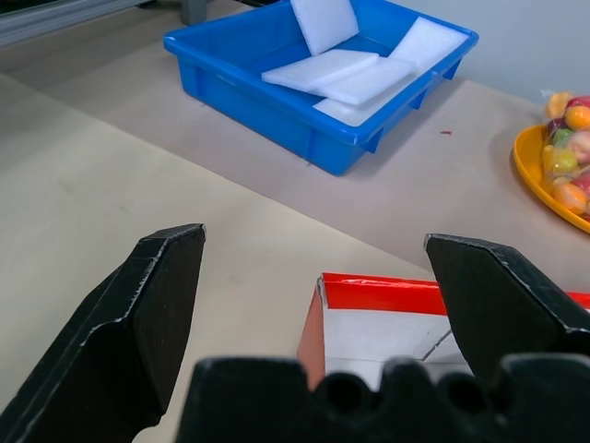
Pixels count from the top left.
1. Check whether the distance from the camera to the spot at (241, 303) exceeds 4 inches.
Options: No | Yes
Yes
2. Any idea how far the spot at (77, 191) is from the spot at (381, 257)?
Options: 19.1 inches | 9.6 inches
9.6 inches
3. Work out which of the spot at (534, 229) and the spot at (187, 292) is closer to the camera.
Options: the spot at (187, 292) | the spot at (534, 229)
the spot at (187, 292)
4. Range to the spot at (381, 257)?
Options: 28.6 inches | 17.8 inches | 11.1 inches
11.1 inches
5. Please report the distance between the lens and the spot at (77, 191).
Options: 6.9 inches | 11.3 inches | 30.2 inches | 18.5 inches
11.3 inches
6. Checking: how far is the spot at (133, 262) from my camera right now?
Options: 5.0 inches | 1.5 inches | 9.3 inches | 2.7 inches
2.7 inches
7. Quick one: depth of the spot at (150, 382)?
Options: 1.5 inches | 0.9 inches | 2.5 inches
2.5 inches
